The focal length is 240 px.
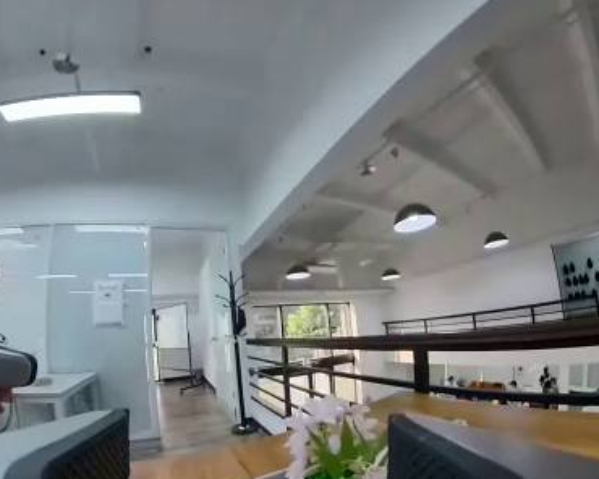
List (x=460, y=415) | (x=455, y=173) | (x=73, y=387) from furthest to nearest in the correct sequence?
1. (x=455, y=173)
2. (x=73, y=387)
3. (x=460, y=415)

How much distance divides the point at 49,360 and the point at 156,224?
1.910 m

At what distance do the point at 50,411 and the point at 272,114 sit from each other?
12.633 feet

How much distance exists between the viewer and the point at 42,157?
2081mm

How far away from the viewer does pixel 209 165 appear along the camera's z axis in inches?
127.29

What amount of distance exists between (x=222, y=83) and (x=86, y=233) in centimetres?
223.7

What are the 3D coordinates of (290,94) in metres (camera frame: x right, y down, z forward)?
(-0.045, -1.343, 2.226)

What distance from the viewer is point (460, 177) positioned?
16.130 feet

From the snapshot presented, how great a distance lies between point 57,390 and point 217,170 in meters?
3.060

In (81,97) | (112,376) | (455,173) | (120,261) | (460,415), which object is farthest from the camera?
(455,173)

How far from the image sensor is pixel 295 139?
2.088 m

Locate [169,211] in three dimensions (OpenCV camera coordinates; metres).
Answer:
(-1.520, -0.393, 2.701)

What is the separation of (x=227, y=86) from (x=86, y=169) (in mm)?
1918

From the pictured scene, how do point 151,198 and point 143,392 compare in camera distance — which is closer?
point 143,392

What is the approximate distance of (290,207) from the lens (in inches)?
91.29

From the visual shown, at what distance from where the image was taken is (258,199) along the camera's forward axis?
8.897 ft

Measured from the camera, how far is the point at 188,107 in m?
2.705

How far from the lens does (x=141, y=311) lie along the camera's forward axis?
218.1 centimetres

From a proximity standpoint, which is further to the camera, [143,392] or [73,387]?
[143,392]

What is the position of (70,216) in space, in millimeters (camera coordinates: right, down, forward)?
(-2490, -415, 2069)

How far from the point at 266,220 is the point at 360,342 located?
154.8cm

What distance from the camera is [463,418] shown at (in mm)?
547

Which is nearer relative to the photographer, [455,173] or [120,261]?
[120,261]
